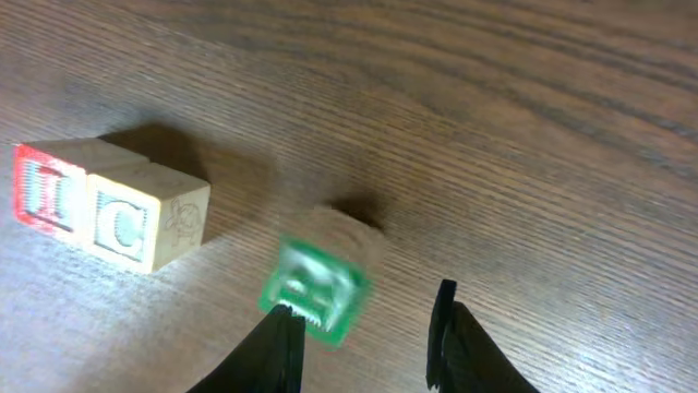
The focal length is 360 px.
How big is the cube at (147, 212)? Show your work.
Physical span ≈ 4.3 cm
Edge pixels: (145, 272), (149, 164)
Span in pixels = √((149 − 145)² + (272 − 164)²) = 108 px
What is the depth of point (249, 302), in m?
0.153
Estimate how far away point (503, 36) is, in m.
0.110
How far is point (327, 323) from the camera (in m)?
0.104
